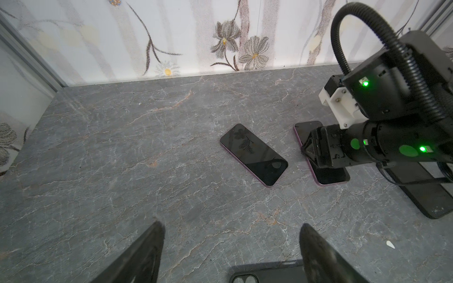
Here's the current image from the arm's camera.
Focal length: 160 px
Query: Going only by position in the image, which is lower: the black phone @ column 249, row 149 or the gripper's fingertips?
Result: The gripper's fingertips.
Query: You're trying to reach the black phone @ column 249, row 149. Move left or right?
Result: Right.
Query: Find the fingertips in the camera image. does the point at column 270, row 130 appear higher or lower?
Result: Higher.
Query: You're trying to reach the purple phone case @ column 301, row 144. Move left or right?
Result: Right.
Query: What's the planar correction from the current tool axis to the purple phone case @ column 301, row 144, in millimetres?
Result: Right: 161 mm, then down: 83 mm.
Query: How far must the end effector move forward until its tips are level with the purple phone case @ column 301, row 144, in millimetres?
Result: Approx. 253 mm.
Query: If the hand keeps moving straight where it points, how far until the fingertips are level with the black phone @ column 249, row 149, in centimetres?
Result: Approx. 23.4 cm.
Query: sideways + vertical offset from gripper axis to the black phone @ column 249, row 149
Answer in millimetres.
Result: Right: 42 mm, then down: 83 mm.
